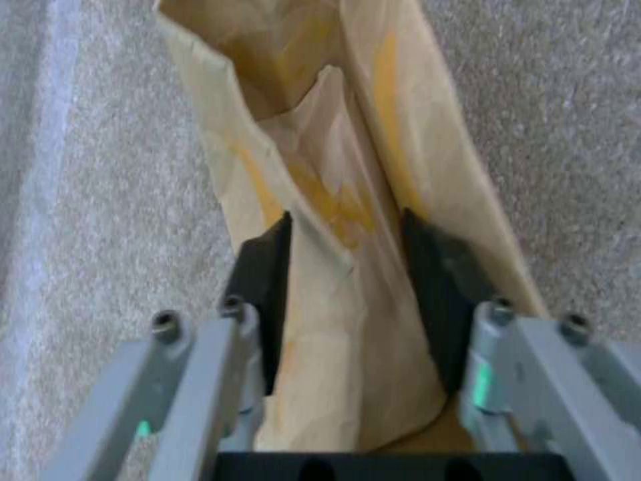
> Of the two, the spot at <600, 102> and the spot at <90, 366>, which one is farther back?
spot at <90, 366>
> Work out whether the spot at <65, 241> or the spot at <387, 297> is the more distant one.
spot at <65, 241>
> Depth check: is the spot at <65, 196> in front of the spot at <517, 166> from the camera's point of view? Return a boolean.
False
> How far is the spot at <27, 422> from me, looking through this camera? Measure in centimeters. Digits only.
32.6
